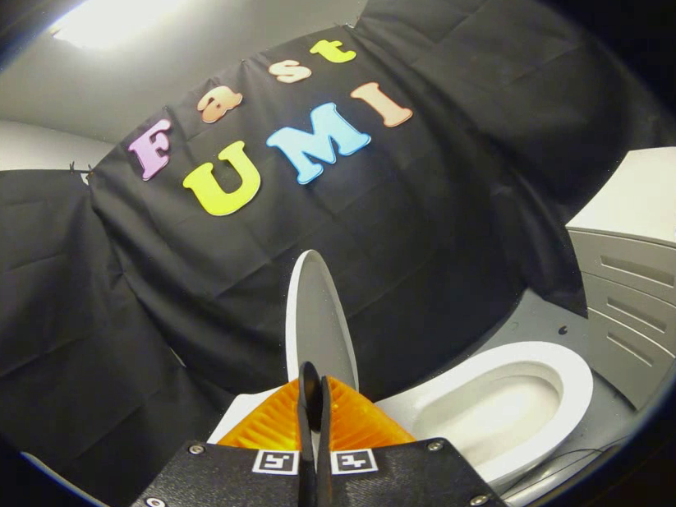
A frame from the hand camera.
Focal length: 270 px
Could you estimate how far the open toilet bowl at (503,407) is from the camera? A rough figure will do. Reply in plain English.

About 0.32 meters from the camera.

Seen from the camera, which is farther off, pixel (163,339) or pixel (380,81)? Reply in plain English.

That would be pixel (380,81).

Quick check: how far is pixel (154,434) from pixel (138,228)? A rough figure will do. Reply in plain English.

My estimate is 0.94 meters.

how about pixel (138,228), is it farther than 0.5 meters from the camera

Yes

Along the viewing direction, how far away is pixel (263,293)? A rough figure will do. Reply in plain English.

0.98 meters or so.

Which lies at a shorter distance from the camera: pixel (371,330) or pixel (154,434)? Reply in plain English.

Pixel (154,434) is the nearer one.

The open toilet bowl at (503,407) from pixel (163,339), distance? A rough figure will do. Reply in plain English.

Roughly 1.16 meters.

